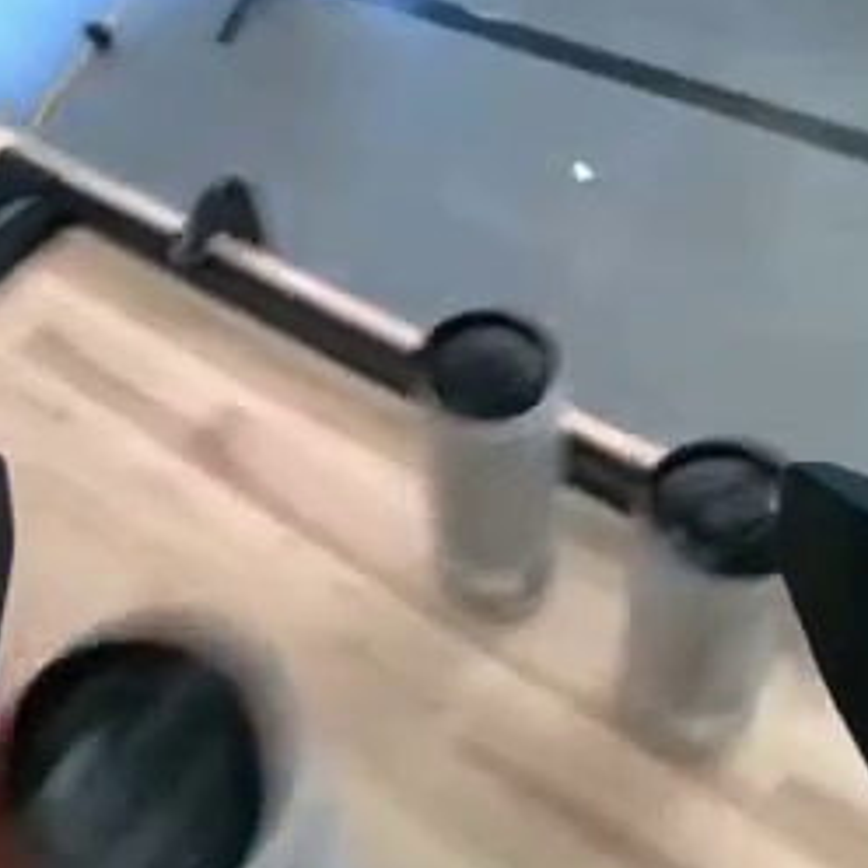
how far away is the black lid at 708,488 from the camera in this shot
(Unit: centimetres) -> It's 38.0 centimetres away.
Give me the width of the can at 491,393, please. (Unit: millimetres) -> That'd be about 53 millimetres.
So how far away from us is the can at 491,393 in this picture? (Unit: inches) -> I'd say 16.6 inches.
